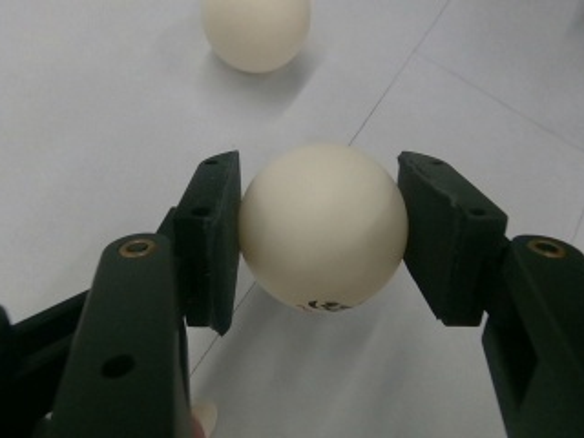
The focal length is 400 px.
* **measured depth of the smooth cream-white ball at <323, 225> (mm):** 76
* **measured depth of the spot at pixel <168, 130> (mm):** 147
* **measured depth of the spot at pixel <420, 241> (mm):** 92
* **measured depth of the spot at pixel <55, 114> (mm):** 144
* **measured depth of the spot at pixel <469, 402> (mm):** 125
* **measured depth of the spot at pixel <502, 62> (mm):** 180
